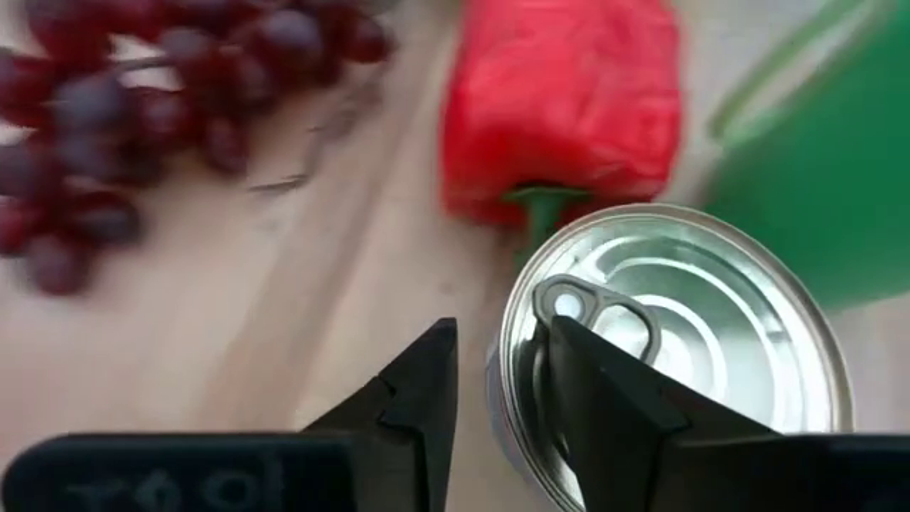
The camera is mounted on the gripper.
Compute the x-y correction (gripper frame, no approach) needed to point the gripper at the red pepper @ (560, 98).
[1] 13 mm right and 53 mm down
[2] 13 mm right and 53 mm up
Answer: 2
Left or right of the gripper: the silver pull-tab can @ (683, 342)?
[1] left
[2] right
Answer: 2
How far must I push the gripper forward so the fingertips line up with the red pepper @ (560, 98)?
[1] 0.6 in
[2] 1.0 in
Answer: 1
